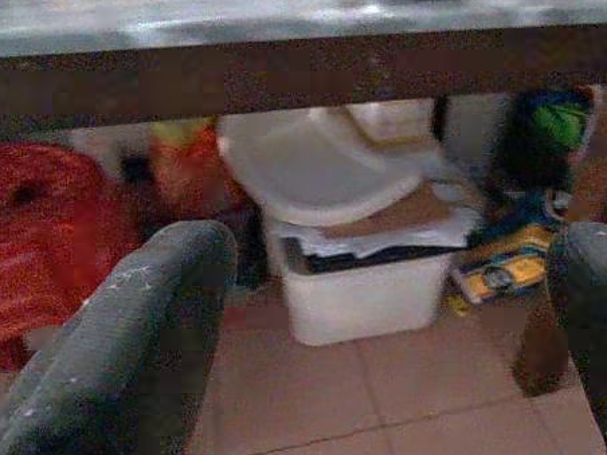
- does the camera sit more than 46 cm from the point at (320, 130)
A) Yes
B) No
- A
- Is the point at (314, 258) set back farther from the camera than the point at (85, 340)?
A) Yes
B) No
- A
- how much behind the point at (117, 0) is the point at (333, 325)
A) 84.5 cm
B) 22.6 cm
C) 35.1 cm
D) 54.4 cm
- D
